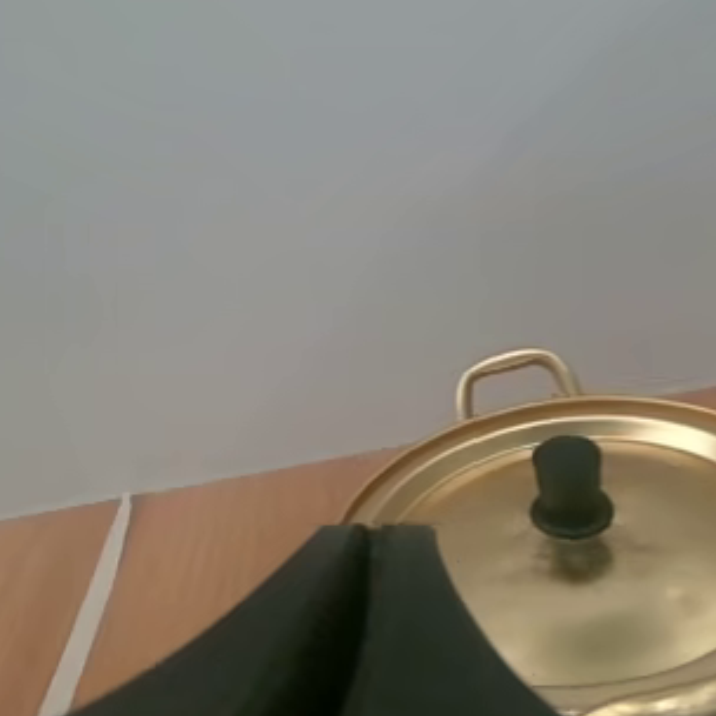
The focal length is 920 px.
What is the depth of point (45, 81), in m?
0.42
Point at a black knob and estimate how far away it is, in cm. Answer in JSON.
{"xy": [568, 507], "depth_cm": 29.5}
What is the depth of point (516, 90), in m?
0.45
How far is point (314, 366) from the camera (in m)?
0.49
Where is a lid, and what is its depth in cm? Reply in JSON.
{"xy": [637, 547], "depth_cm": 28.7}
